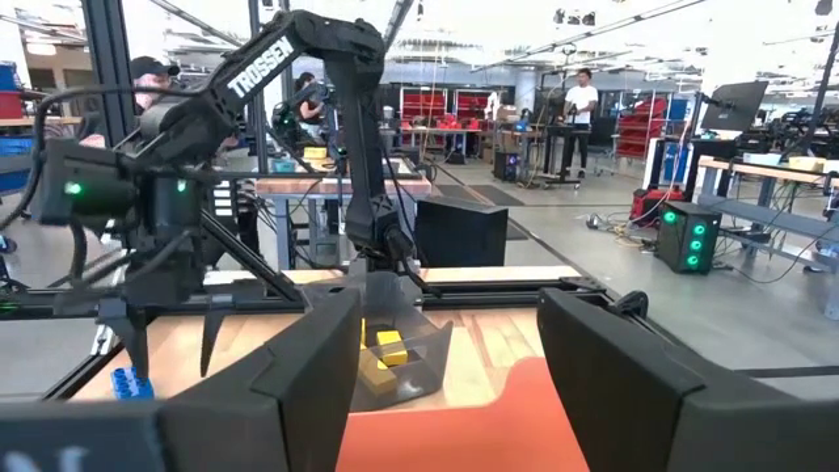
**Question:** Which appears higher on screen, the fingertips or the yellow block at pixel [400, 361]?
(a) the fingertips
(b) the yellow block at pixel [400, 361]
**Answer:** a

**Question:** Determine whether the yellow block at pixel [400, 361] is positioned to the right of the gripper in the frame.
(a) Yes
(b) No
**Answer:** b

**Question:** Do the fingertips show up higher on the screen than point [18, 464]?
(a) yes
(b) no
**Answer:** a

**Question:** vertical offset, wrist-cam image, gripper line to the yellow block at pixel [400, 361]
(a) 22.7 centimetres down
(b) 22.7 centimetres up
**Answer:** a

